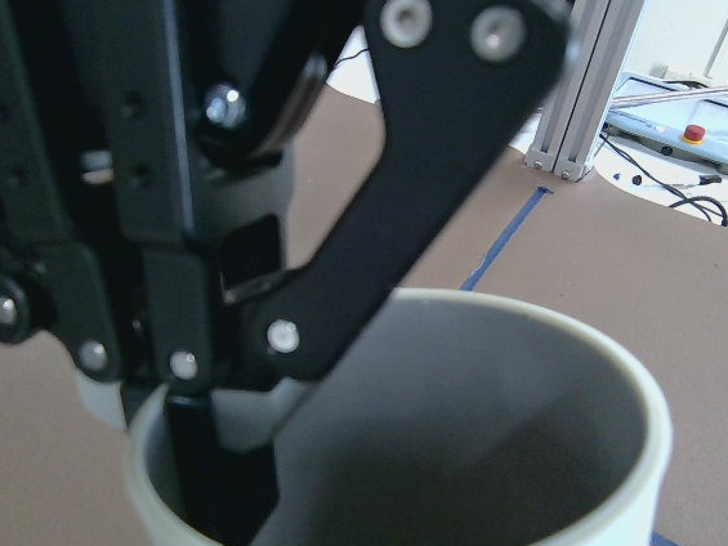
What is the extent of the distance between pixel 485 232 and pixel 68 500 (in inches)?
16.57

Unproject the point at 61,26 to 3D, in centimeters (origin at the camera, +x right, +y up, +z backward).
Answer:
(-4.6, 3.8, -9.1)

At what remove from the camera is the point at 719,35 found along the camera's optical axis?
2.17 m

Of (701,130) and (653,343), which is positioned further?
(701,130)

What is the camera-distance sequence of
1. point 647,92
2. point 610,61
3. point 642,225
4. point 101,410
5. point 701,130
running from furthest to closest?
point 647,92 → point 701,130 → point 642,225 → point 610,61 → point 101,410

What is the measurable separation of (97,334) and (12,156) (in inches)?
1.34

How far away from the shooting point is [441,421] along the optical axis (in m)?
0.15

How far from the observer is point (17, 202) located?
3.99 inches

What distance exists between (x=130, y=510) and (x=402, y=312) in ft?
0.94

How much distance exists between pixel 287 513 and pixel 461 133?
0.10 m

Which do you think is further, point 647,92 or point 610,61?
point 647,92

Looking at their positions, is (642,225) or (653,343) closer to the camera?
(653,343)

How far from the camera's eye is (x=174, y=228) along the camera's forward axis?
9.3cm

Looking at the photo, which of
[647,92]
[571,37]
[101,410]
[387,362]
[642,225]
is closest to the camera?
[571,37]

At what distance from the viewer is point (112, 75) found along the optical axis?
0.284 ft

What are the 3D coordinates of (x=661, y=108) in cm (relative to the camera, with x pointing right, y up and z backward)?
(50.8, 28.1, -102.0)

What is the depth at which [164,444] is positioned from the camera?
0.367 ft

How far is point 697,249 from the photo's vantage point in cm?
60.0

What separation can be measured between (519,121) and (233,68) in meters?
0.04

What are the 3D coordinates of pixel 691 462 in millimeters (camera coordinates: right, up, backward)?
(225, -131, -409)

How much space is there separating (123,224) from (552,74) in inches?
2.70

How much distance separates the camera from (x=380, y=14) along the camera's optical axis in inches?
2.93

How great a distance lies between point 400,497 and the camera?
14.4 centimetres
